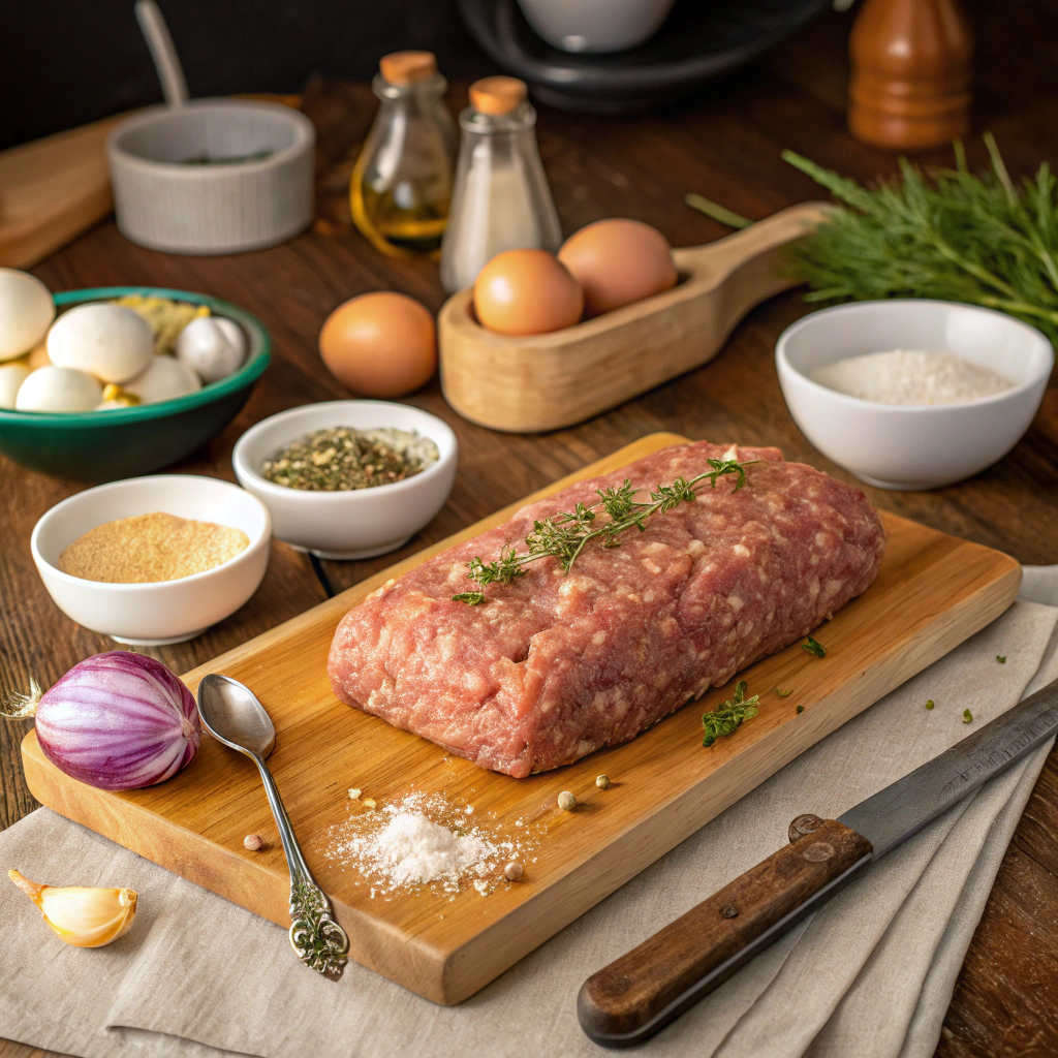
So how far is the white ceramic bowl near (159, 597) from the raw ground meat loaf near (608, 615)?

7in

Is it the case that the silver spoon near (257, 744) is closer to the camera than the wooden egg holder?

yep

What distance is the raw ground meat loaf from the camera at?

26in

How far off is the thyme sprig near (589, 527) from whoever took this picture?

27in

Out of the rustic wooden plank near (570, 848) and the white ceramic bowl near (159, 597), which is closer in?

the rustic wooden plank

what is distance of the point at (864, 737) to the camera

27in

